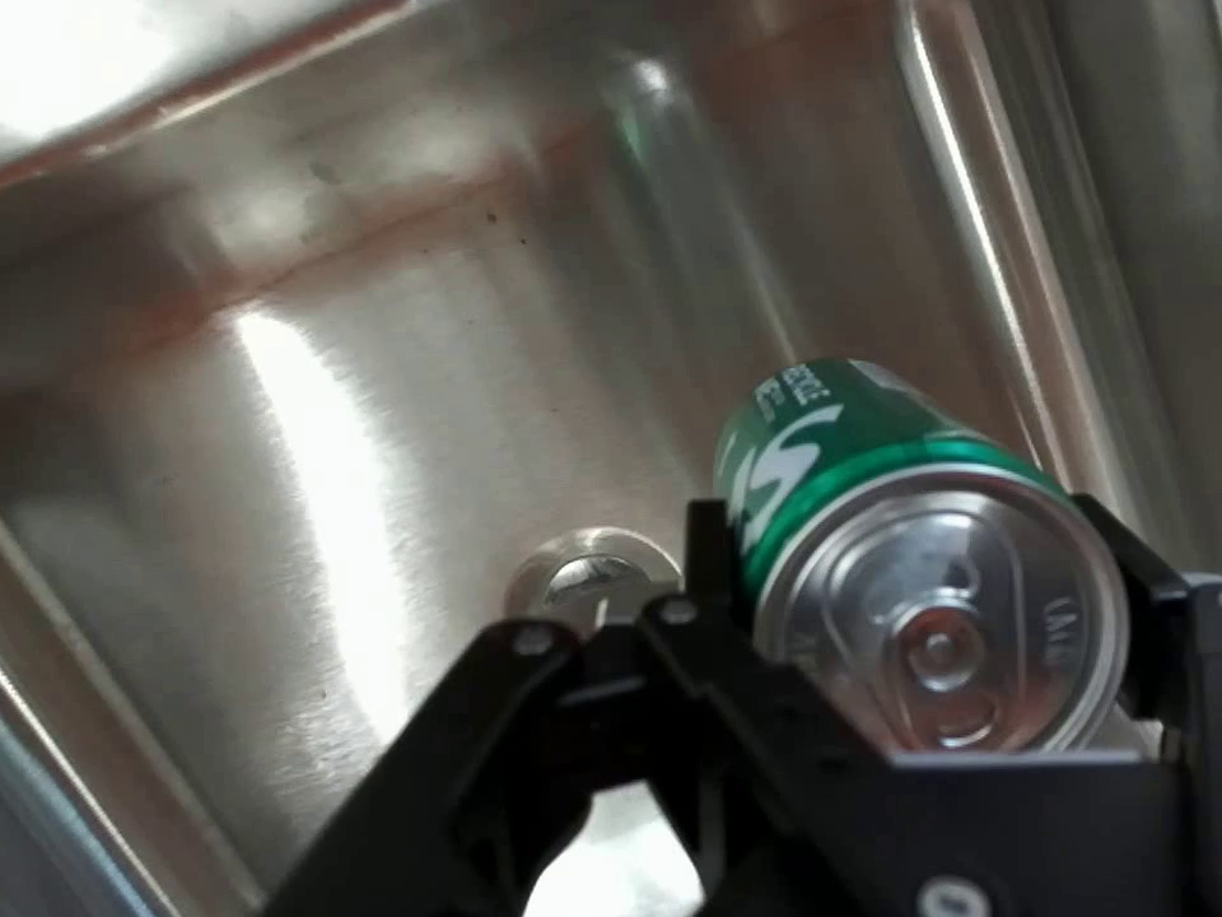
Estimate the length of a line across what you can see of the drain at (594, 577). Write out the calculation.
Real size ≈ 5.5 cm
Endpoints: (507, 610), (663, 551)
Size in pixels = √((663 − 507)² + (610 − 551)²) = 167 px
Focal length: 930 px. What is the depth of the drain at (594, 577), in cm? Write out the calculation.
Distance from the camera = focal length × real size ÷ size in pixels = 930 × 5.5 ÷ 167 = 30.6 cm
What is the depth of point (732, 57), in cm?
26.5
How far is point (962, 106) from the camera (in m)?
0.267
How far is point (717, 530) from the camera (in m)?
0.149
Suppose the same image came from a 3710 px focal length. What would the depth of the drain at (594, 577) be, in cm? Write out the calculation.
Distance from the camera = focal length × real size ÷ size in pixels = 3710 × 5.5 ÷ 167 = 122.2 cm
